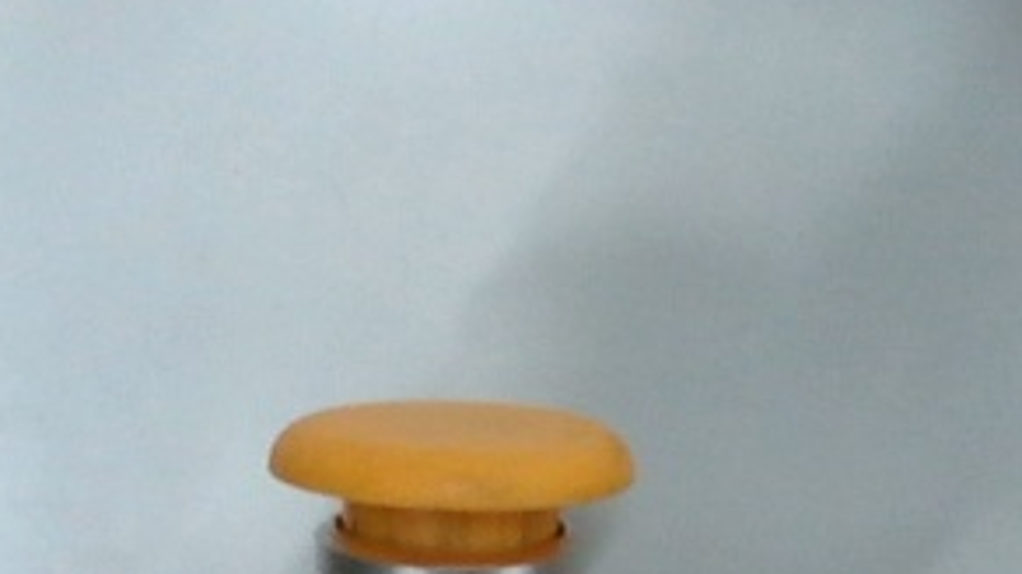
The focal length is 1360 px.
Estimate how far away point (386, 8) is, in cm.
18.6
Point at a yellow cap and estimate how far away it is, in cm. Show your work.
Pixel: (442, 481)
Endpoints: (288, 481), (628, 481)
Size in pixels = 628 − 288 = 340 px
Physical size ≈ 3.6 cm
Depth = focal length × physical size / size in pixels = 1360 × 3.6 / 340 = 14.4 cm
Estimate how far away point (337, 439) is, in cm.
14.1
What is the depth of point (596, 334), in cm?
19.3
